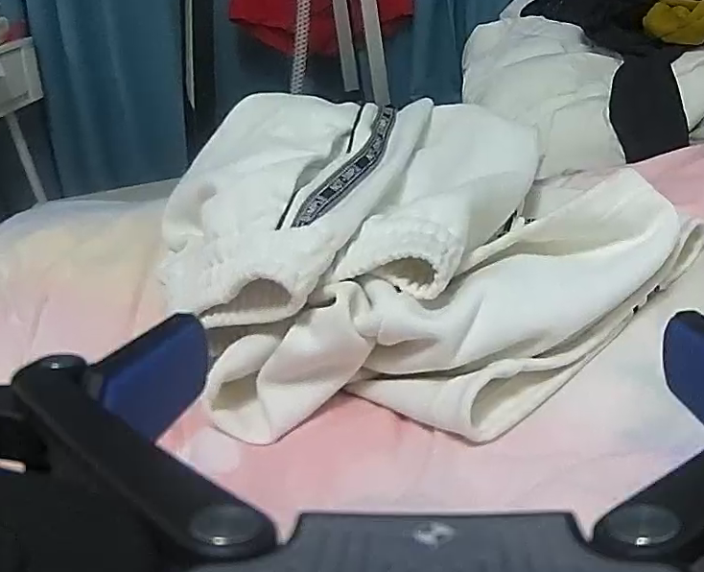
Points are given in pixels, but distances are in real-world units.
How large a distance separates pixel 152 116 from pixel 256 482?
5.300 ft

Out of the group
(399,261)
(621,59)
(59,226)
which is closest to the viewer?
(399,261)

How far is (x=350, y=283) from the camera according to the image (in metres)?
0.359

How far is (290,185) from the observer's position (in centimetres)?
41.3

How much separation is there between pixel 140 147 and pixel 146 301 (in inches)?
56.10

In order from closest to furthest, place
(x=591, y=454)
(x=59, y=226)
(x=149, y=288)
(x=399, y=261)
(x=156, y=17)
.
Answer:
(x=591, y=454), (x=399, y=261), (x=149, y=288), (x=59, y=226), (x=156, y=17)

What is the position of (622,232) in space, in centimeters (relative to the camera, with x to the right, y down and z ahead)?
(16.1, -2.9, 40.4)

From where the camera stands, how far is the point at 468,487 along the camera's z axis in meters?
0.322

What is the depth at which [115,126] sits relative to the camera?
6.032ft

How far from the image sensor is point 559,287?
0.371 meters

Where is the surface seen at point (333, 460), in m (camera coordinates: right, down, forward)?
(-0.011, 0.088, 0.354)

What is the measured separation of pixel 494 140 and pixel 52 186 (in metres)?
1.777

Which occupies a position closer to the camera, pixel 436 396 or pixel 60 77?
pixel 436 396

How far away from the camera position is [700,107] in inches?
38.53

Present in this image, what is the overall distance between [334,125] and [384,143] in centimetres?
4.8

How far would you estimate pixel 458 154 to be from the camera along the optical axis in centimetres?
48.3

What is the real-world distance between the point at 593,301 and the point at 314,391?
15.6cm

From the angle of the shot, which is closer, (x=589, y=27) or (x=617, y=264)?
(x=617, y=264)

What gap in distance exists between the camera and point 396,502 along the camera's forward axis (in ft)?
1.064

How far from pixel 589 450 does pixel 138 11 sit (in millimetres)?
1693

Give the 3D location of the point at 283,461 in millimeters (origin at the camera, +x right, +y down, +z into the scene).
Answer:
(-36, 91, 361)

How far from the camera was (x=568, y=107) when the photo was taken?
105.0 cm

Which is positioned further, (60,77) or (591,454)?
(60,77)
